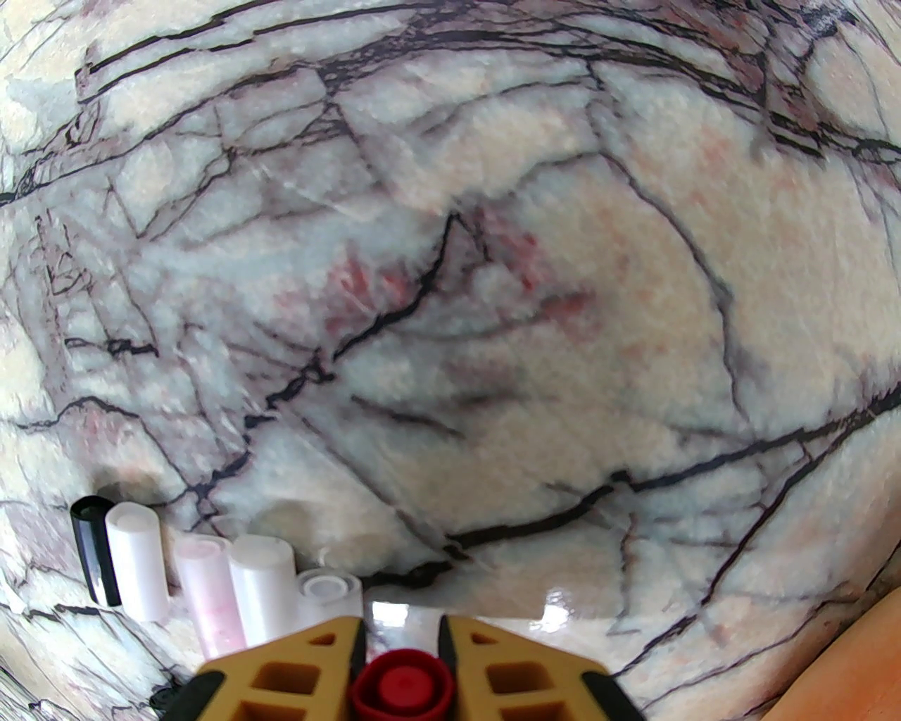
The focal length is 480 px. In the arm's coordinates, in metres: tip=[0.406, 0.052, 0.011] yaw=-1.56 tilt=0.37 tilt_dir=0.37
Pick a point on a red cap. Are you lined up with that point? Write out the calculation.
Red cap: pixel (408, 684)
Going straight down, the gripper lands at: (417, 600)
Offset right in the picture ≈ 0.002 m
Offset up in the picture ≈ 0.001 m
Picture right, in the arm's axes = (cos(yaw), sin(yaw)) = (cos(-1.56), sin(-1.56)) = (0.011, -1.000)
Picture up, in the arm's axes = (-sin(yaw), cos(yaw)) = (1.000, 0.011)
Move = offset right · picture right + offset up · picture up = 0.002 · (0.011, -1.000) + 0.001 · (1.000, 0.011) = (0.001, -0.002) m
Target = tip + move = (0.406, 0.052) + (0.001, -0.002) = (0.407, 0.050) m
Distance to move = √(0.001² + (-0.002)²) = 0.002 m
Lined up (within 0.02 m)? 0.002 < 0.02, so yes
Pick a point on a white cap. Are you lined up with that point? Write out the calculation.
White cap: pixel (132, 527)
Going straight down, the gripper lands at: (417, 600)
Offset right in the picture ≈ -0.072 m
Offset up in the picture ≈ 0.007 m
Picture right, in the arm's axes = (cos(yaw), sin(yaw)) = (cos(-1.56), sin(-1.56)) = (0.011, -1.000)
Picture up, in the arm's axes = (-sin(yaw), cos(yaw)) = (1.000, 0.011)
Move = offset right · picture right + offset up · picture up = -0.072 · (0.011, -1.000) + 0.007 · (1.000, 0.011) = (0.006, 0.072) m
Target = tip + move = (0.406, 0.052) + (0.006, 0.072) = (0.412, 0.124) m
Distance to move = √(0.006² + 0.072²) = 0.072 m
Lined up (within 0.02 m)? 0.072 ≥ 0.02, so no
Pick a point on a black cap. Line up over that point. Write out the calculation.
Black cap: pixel (89, 512)
Going straight down, the gripper lands at: (417, 600)
Offset right in the picture ≈ -0.091 m
Offset up in the picture ≈ 0.006 m
Picture right, in the arm's axes = (cos(yaw), sin(yaw)) = (cos(-1.56), sin(-1.56)) = (0.011, -1.000)
Picture up, in the arm's axes = (-sin(yaw), cos(yaw)) = (1.000, 0.011)
Move = offset right · picture right + offset up · picture up = -0.091 · (0.011, -1.000) + 0.006 · (1.000, 0.011) = (0.005, 0.091) m
Target = tip + move = (0.406, 0.052) + (0.005, 0.091) = (0.411, 0.143) m
Distance to move = √(0.005² + 0.091²) = 0.091 m
Lined up before moving (within 0.02 m)? 0.091 ≥ 0.02, so no
